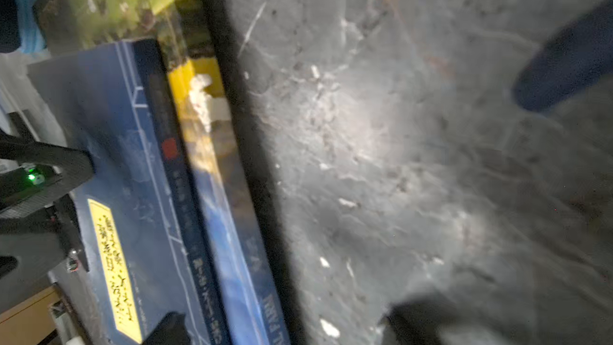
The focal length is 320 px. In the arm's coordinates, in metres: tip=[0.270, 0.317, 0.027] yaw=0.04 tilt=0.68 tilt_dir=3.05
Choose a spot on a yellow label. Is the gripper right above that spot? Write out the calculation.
Yellow label: pixel (104, 225)
Going straight down, the gripper lands at: (327, 289)
Gap right in the picture: about -0.147 m
Gap up in the picture: about -0.032 m, ignoring height (the point only appears above the landing spot because of the viewpoint)
Picture right, in the arm's axes = (cos(yaw), sin(yaw)) = (cos(0.04), sin(0.04)) = (0.999, 0.040)
Picture up, in the arm's axes = (-sin(yaw), cos(yaw)) = (-0.040, 0.999)
Move = gap right * picture right + gap up * picture up = -0.147 * (0.999, 0.040) + (-0.032) * (-0.040, 0.999) = (-0.146, -0.038) m
Goal = tip + move = (0.270, 0.317) + (-0.146, -0.038) = (0.124, 0.279) m
Length of the move = sqrt((-0.146)^2 + (-0.038)^2) = 0.151 m
Lined up (within 0.02 m)? 0.151 >= 0.02, so no
